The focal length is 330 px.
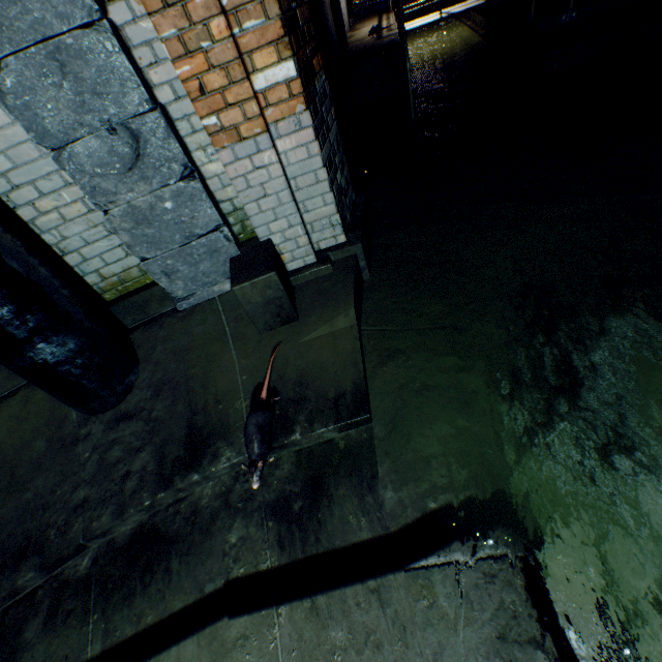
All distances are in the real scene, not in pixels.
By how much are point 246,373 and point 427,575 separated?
1.62 metres

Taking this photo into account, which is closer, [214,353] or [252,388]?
[252,388]

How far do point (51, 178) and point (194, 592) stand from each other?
256cm

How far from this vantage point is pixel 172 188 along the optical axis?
2.13 meters

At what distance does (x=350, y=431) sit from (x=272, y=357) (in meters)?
0.73

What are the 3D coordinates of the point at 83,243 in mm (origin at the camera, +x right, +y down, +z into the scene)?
(-1761, -621, 2354)

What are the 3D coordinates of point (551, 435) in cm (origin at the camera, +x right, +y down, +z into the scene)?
(129, 61, 193)

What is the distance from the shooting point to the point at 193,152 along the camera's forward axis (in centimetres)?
219

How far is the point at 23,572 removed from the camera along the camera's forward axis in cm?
194

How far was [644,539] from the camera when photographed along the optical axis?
1.54m

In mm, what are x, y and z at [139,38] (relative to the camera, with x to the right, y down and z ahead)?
(-1037, -1579, 1789)

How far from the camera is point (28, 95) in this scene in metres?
1.68

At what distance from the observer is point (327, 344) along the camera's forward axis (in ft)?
7.87

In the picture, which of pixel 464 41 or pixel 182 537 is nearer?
pixel 182 537

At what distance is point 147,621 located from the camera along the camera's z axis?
5.54 ft

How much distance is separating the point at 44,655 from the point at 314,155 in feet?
10.8

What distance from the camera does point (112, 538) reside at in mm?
2043

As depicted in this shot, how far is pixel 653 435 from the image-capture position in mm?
1787

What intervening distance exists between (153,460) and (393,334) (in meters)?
1.90

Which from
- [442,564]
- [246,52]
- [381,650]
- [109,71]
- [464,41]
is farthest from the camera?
[464,41]

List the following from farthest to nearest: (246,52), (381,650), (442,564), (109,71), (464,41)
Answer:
(464,41)
(246,52)
(109,71)
(442,564)
(381,650)

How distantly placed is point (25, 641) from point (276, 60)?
3.56 m

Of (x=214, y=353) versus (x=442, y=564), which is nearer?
(x=442, y=564)
